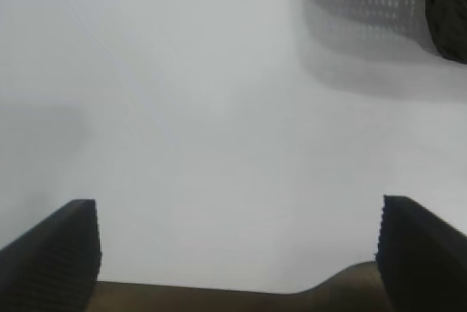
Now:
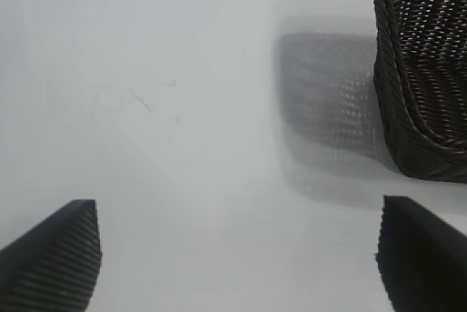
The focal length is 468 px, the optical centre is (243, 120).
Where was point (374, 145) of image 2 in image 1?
[412, 20]
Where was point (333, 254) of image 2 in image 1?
[352, 153]
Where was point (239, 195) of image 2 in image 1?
[248, 83]
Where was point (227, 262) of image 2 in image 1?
[233, 161]
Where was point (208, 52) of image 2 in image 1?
out of view
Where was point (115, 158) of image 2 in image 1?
[101, 36]
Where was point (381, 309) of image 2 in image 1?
hidden
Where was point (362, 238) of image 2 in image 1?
[386, 135]
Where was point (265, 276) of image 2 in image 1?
[275, 178]
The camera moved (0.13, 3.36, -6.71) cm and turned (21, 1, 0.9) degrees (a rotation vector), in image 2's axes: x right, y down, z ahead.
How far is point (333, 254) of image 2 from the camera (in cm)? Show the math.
Match in image 1: (352, 153)
Lens distortion: small
Without the rotation = (352, 153) rotated by (-21, -1, -0.9) degrees = (356, 336)
Parallax in y = 336 - 254 = 82 px
Pixels from centre = 336 - 120 = 216 px
Depth = (focal length × move down - pixels from centre × move ahead) / parallax = (468 × 3.36 - 216 × (-6.71)) / 82 = (1572.48 - (-1449.36)) / 82 = 3021.84 / 82 = 36.9 cm
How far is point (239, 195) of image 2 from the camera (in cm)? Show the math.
Match in image 1: (248, 83)
Lens distortion: small
Without the rotation = (248, 83) rotated by (-21, -1, -0.9) degrees = (241, 258)
Parallax in y = 258 - 195 = 63 px
Pixels from centre = 258 - 120 = 138 px
Depth = (focal length × move down - pixels from centre × move ahead) / parallax = (468 × 3.36 - 138 × (-6.71)) / 63 = (1572.48 - (-925.98)) / 63 = 2498.46 / 63 = 39.7 cm
